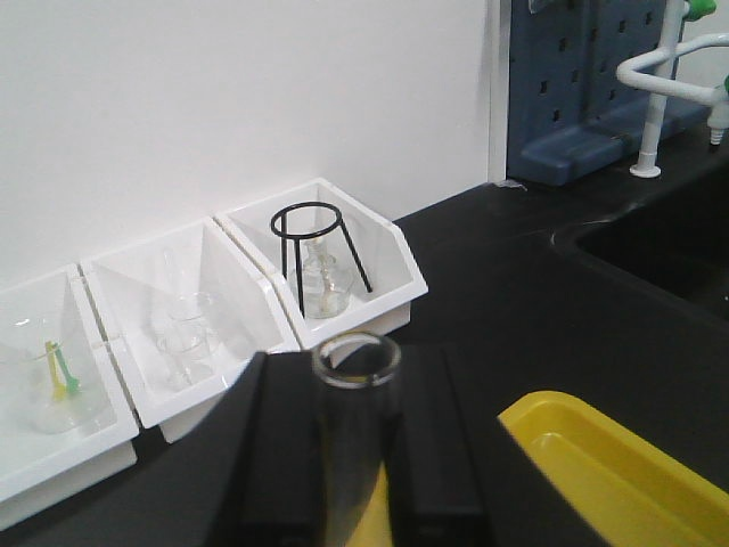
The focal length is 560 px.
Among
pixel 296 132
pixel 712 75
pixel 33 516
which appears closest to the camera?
pixel 33 516

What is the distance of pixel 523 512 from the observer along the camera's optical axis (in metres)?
0.07

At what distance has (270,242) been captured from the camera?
65.9 cm

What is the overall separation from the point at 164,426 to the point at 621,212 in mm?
657

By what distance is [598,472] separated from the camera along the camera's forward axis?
0.46 metres

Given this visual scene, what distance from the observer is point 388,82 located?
74.7 cm

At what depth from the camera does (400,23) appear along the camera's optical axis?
0.72 meters

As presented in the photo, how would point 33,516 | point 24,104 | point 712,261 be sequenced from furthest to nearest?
point 712,261 > point 24,104 > point 33,516

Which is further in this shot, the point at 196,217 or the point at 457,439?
the point at 196,217

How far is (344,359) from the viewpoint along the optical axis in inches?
3.91

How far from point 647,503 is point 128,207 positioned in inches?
22.38

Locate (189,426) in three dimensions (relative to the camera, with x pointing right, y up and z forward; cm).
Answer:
(-15.4, -16.8, 53.1)

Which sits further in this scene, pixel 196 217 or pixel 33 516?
pixel 196 217

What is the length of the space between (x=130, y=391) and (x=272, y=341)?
13.9 cm

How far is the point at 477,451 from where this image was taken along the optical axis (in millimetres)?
82

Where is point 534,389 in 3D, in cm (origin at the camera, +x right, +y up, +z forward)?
(17.5, -13.6, 54.5)

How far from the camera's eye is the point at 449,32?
0.77m

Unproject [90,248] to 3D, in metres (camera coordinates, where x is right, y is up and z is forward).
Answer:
(-0.291, 0.000, 0.625)

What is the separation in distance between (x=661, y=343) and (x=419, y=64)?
0.45 meters

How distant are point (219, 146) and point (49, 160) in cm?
17.6

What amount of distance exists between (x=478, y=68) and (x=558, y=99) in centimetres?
16.4

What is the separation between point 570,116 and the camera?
0.93 metres

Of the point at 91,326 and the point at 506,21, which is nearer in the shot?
the point at 91,326
